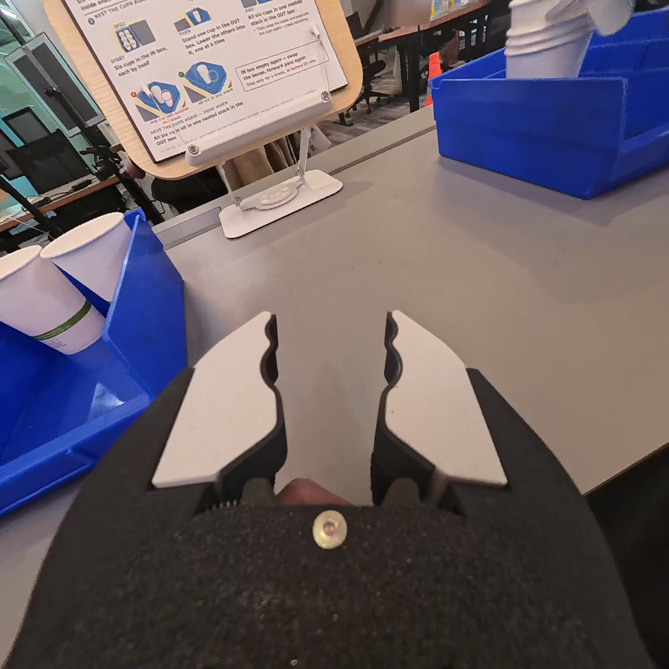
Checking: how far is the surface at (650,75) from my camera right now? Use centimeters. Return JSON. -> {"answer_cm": 34.2}
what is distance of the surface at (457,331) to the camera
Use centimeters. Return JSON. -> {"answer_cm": 22.6}
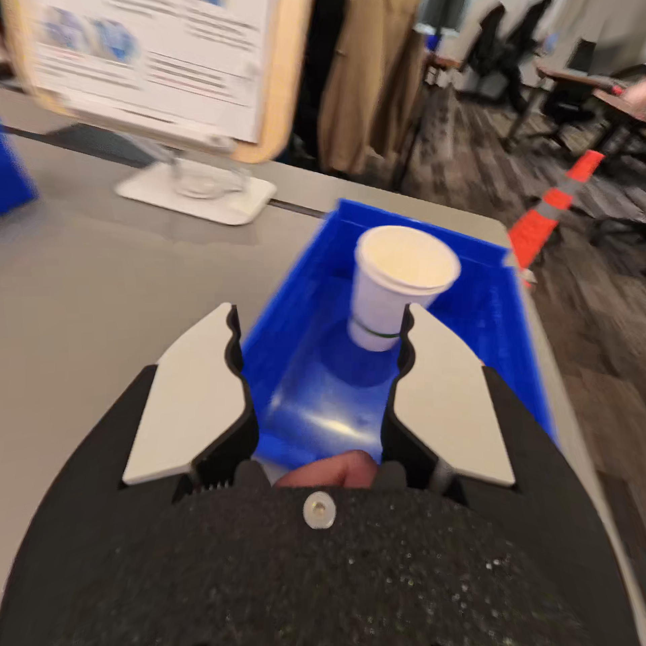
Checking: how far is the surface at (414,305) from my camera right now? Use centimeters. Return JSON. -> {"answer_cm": 11.9}
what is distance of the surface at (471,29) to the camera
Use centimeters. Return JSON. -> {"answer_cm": 427.1}
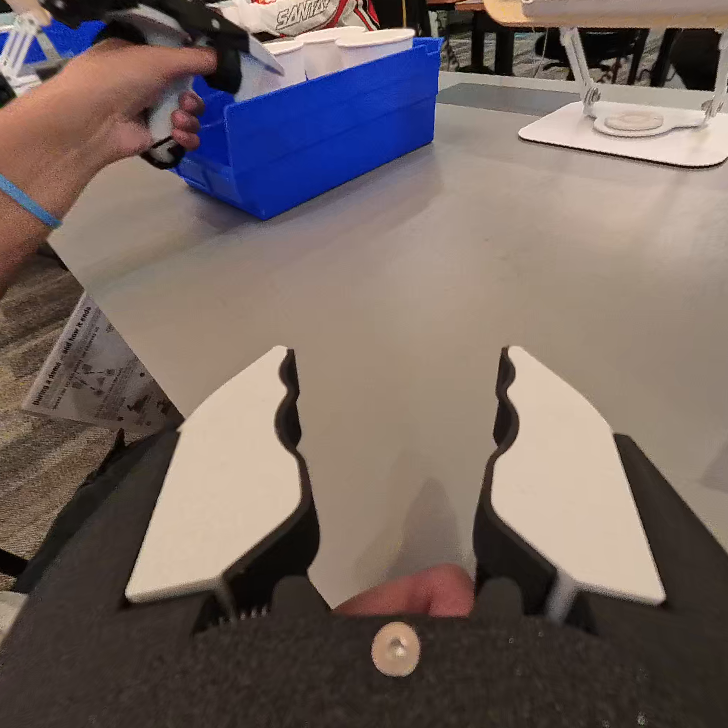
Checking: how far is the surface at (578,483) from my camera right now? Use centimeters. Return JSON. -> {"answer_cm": 7.2}
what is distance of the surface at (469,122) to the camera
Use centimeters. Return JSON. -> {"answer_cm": 55.8}
